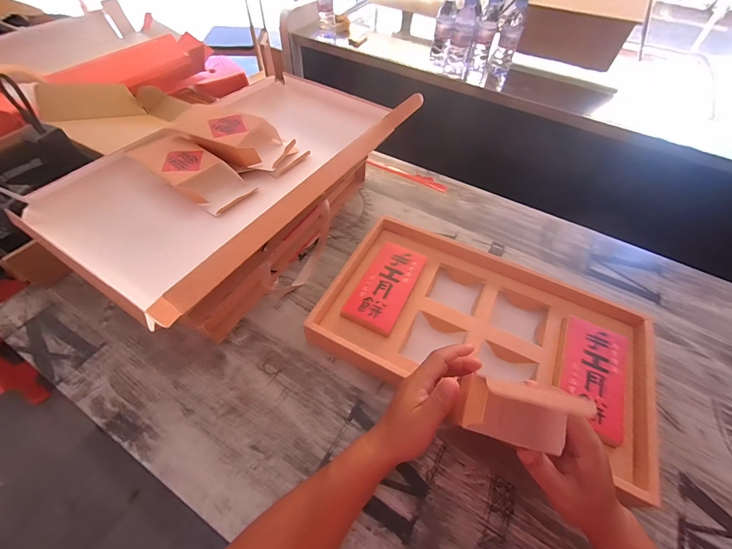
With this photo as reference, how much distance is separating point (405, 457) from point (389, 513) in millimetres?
132

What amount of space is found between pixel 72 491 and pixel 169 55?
1389mm

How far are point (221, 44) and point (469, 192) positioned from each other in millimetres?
2144

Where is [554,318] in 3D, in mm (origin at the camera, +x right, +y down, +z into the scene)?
(315, 74, 531)

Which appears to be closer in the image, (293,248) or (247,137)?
(247,137)

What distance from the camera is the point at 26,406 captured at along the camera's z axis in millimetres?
1104

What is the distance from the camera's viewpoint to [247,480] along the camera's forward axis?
1.341 feet

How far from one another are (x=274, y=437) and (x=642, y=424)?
1.617 feet

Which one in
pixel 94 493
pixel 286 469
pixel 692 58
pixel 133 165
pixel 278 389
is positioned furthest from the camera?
pixel 692 58

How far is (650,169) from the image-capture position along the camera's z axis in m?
0.897

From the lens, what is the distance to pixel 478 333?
0.508m

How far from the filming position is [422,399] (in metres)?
0.337

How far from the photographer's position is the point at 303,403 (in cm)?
46.8

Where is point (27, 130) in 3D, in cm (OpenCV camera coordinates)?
(-65.7, -27.9, 61.7)

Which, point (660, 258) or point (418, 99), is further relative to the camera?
point (660, 258)

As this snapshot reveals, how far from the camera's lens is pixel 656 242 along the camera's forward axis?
43.62 inches

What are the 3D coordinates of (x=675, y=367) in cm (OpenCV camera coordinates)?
(50.9, 15.3, 52.3)

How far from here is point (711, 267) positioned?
41.77 inches

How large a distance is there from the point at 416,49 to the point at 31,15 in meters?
1.443

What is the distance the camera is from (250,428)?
44.5 cm

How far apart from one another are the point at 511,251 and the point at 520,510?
0.447 m

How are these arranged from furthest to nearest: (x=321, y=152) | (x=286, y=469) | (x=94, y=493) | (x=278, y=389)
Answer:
(x=94, y=493), (x=321, y=152), (x=278, y=389), (x=286, y=469)

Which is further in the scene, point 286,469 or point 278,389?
point 278,389
